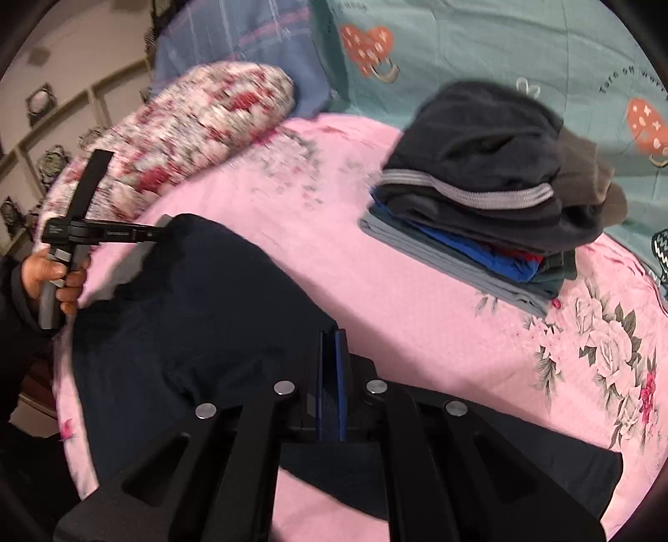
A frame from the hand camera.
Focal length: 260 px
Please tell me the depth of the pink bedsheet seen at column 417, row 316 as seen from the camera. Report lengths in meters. 0.236 m from the camera.
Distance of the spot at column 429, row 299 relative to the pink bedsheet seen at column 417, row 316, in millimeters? Around 25 mm, point to point.
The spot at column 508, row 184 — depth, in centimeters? 14.9 cm.
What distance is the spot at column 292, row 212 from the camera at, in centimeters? That's 36.1 cm.
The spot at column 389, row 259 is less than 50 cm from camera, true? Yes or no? Yes.
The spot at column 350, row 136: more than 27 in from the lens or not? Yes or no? No.
